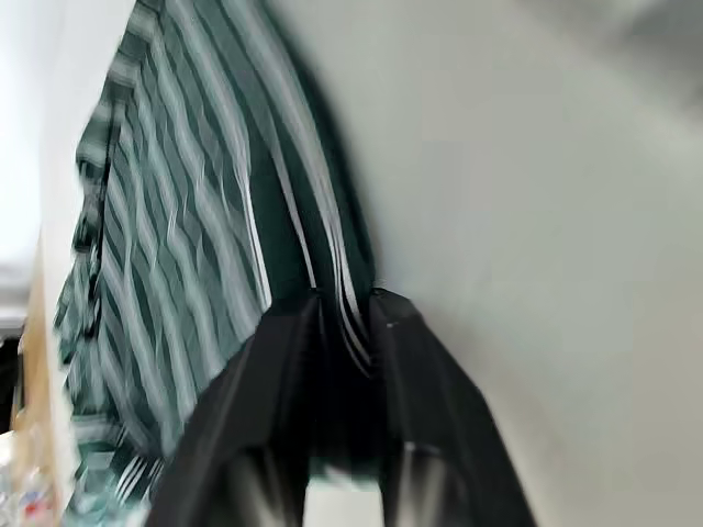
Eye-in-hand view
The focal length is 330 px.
Which would the camera see as farther away: the spot at (387,153) or the spot at (260,92)? the spot at (260,92)
depth check: the spot at (210,188) beyond the spot at (99,217)? nope
Between the spot at (99,217) and the spot at (260,92), what's the distance (cm)? Round it. about 22 cm
Where along the depth axis is the spot at (208,194), counting from the camera (cm)? Round it. about 15 cm
Work out how far the spot at (639,34) is from the camera's viewpoint. Measure in cm. Round it. about 6 cm
Where along the depth axis is the spot at (136,363), counting from the camera (cm)? Round it. about 20 cm
Estimate how far the spot at (136,363) lies from the spot at (387,153) in the physical scene. Measure in cm. Round it. about 20 cm
What's the as-the-crow-flies distance from the spot at (208,194) to the spot at (639,34) (cm)? Round it. about 15 cm
